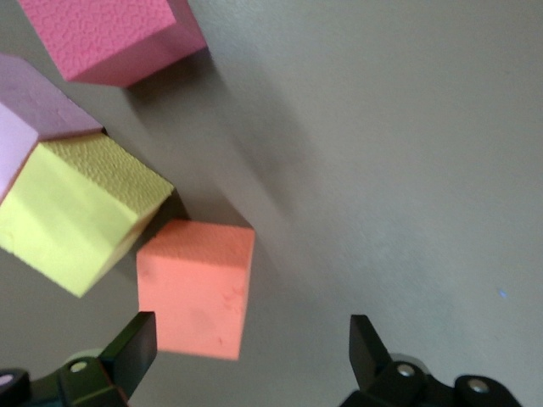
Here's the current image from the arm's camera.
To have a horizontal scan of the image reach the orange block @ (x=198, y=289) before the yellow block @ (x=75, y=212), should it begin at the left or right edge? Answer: right
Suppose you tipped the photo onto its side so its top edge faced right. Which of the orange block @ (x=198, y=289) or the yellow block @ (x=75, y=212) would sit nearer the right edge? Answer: the yellow block
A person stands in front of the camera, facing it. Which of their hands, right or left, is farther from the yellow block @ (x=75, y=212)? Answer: left
